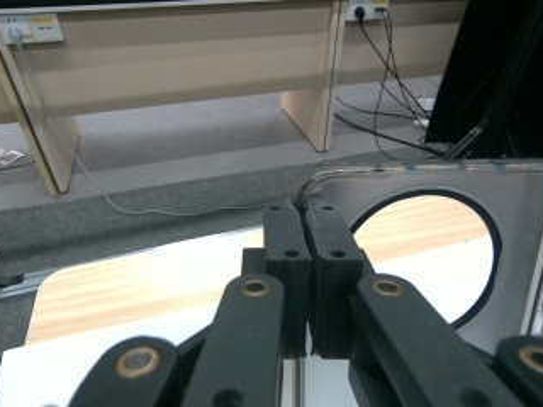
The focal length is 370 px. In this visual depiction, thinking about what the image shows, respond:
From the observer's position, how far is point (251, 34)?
1.417m

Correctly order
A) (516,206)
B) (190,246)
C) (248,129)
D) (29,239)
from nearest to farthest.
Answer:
(516,206) → (190,246) → (29,239) → (248,129)

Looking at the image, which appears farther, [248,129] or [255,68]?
[248,129]

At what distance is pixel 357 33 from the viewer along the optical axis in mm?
1489

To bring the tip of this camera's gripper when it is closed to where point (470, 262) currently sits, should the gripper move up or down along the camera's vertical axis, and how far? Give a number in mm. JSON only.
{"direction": "down", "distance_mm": 47}

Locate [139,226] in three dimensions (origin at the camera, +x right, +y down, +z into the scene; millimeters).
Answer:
(-506, 88, 1409)

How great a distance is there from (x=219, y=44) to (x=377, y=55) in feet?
2.209

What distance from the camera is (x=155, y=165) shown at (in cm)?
174.8

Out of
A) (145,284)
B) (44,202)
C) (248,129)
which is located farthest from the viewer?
(248,129)

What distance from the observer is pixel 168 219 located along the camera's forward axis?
4.721 feet

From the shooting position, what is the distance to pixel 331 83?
1.614 m

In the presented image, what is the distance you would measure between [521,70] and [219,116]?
1486 millimetres

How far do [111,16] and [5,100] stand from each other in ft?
1.601

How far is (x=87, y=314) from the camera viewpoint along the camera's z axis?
0.319 meters

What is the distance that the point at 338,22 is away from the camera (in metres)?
1.447

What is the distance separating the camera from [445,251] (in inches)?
13.79

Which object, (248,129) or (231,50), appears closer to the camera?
(231,50)

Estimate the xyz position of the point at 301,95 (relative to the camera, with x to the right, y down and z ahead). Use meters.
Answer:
(0.152, -0.553, 1.891)

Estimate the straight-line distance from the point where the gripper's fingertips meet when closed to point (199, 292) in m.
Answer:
0.250

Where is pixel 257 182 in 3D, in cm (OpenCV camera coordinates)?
(-6.4, -9.4, 163.7)

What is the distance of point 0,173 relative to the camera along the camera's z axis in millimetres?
1682

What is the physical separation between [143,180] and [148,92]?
404 millimetres

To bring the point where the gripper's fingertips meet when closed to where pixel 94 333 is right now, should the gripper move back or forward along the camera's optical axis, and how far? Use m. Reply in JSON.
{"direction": "forward", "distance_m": 0.170}

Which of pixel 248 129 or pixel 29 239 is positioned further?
pixel 248 129

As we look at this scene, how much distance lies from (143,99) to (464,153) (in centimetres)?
127.5

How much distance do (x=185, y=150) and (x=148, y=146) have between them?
204 mm

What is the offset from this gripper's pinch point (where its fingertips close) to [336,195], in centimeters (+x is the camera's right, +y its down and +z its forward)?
(1.5, -1.0, 1.8)
